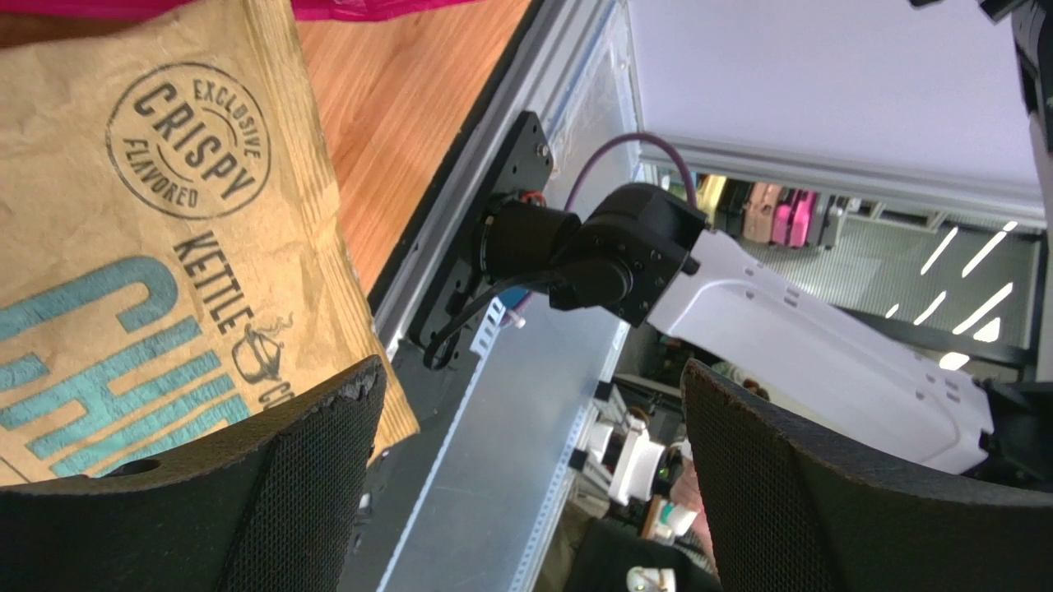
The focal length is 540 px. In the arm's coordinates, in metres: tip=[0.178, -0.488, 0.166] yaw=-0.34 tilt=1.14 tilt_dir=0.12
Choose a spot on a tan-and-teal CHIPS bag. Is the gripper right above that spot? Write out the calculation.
Tan-and-teal CHIPS bag: at (149, 247)
Where the gripper would land: (249, 284)
Offset right in the picture ≈ -0.029 m
Offset up in the picture ≈ 0.025 m
Picture right, in the arm's axes = (cos(yaw), sin(yaw)) = (cos(-0.34), sin(-0.34)) = (0.943, -0.333)
Picture up, in the arm's axes = (-sin(yaw), cos(yaw)) = (0.333, 0.943)
Move = offset right × picture right + offset up × picture up = -0.029 × (0.943, -0.333) + 0.025 × (0.333, 0.943) = (-0.019, 0.033) m
Goal = tip + move = (0.178, -0.488) + (-0.019, 0.033) = (0.159, -0.455) m
Length of the move = √((-0.019)² + 0.033²) = 0.038 m
Lined up (within 0.02 m)? 0.038 ≥ 0.02, so no
